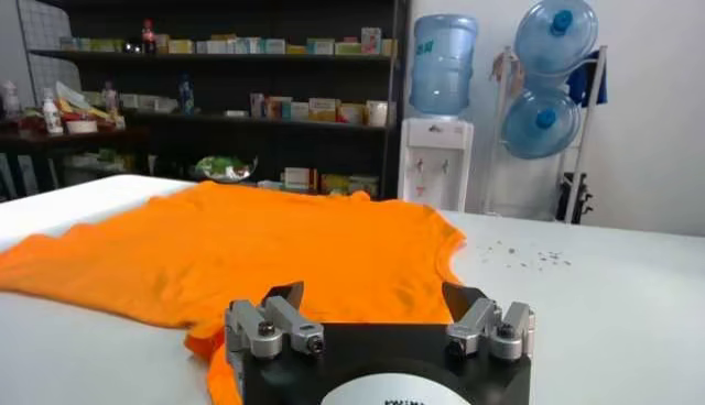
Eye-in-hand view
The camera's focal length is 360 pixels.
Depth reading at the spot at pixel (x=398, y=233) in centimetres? approx. 56 centimeters
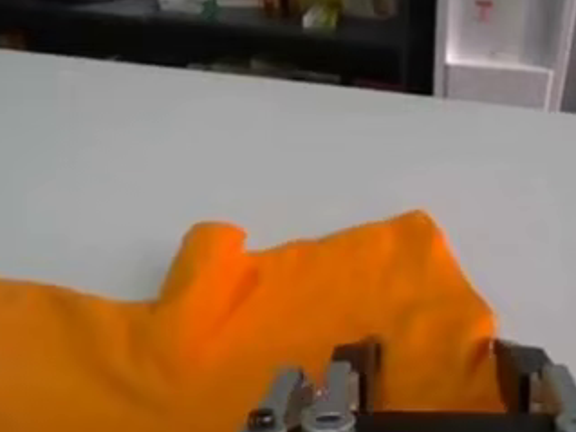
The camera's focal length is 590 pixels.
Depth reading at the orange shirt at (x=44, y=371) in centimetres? approx. 25 centimeters
